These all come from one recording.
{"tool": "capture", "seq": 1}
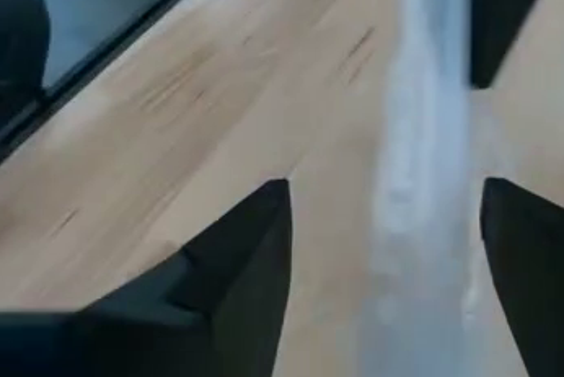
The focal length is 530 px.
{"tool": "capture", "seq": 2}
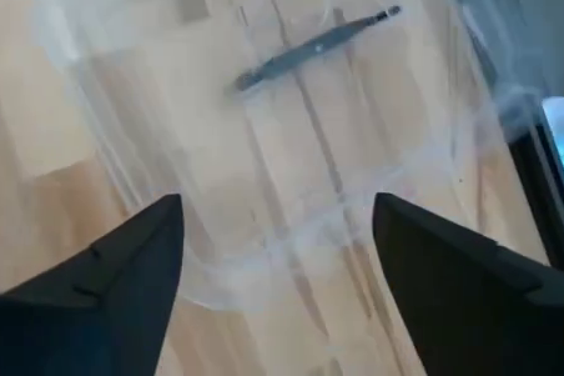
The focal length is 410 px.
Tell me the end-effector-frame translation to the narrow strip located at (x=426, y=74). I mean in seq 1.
Right 1.2 centimeters, then up 2.0 centimeters, then forward 3.1 centimeters

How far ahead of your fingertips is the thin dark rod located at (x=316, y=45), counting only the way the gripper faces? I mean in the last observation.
16.9 centimeters

